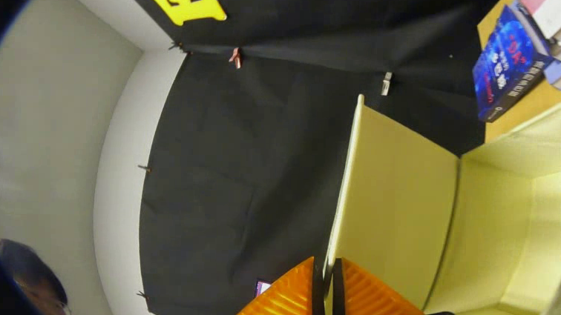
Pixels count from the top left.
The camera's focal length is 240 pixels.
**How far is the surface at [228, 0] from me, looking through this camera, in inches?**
29.0 in.

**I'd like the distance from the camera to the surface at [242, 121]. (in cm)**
111.5 cm.

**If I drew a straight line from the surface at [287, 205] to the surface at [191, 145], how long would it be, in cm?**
59.3 cm.

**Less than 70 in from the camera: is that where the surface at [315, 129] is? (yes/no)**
Yes.

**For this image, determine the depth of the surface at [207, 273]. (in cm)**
106.2 cm.

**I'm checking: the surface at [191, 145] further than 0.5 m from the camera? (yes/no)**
Yes.

